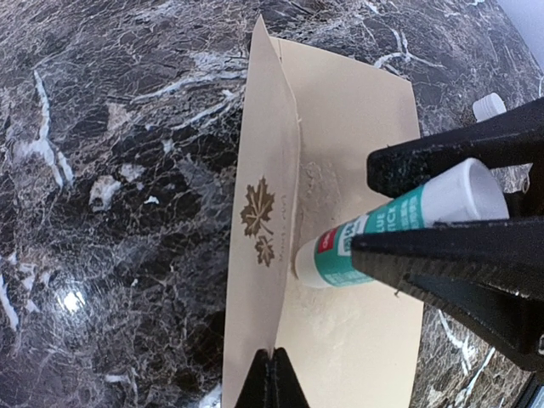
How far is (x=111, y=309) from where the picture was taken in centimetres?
10.6

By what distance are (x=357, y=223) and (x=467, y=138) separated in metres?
0.042

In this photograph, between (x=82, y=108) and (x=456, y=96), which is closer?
(x=82, y=108)

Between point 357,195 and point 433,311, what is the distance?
0.289ft

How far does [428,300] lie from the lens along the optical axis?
0.068 m

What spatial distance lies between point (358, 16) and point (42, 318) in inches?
10.24

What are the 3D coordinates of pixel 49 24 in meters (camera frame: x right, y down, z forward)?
(-0.126, -0.106, 0.115)

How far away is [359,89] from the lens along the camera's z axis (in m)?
0.157

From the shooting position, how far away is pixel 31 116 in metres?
0.107

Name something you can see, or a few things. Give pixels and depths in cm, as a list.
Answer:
- glue stick [398,214]: 7.1 cm
- envelope [357,127]: 15.1 cm

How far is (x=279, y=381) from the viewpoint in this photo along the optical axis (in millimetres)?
70

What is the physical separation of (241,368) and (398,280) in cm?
8.2

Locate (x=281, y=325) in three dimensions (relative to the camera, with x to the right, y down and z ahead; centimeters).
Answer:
(0.7, 5.3, 12.1)

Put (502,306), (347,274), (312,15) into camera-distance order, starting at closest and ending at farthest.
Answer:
1. (502,306)
2. (347,274)
3. (312,15)

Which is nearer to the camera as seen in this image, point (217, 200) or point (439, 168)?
point (439, 168)

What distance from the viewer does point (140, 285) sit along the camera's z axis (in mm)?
111

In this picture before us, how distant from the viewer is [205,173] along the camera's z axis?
4.97 inches

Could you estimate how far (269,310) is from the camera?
0.381 ft
